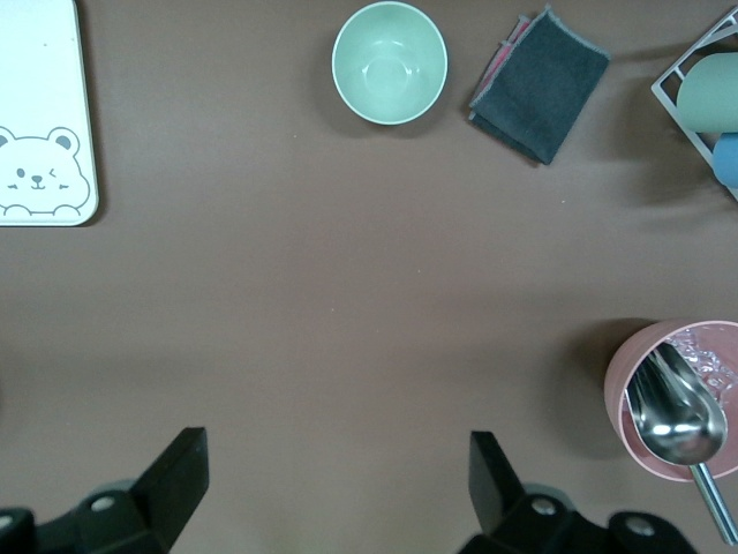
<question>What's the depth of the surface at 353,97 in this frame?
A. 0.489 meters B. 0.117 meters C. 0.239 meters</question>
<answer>A</answer>
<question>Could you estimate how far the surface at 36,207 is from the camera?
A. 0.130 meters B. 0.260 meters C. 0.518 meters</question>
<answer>C</answer>
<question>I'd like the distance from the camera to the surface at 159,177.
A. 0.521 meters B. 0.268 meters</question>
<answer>A</answer>
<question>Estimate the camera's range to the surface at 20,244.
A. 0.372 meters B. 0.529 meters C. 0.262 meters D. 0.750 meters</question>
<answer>B</answer>
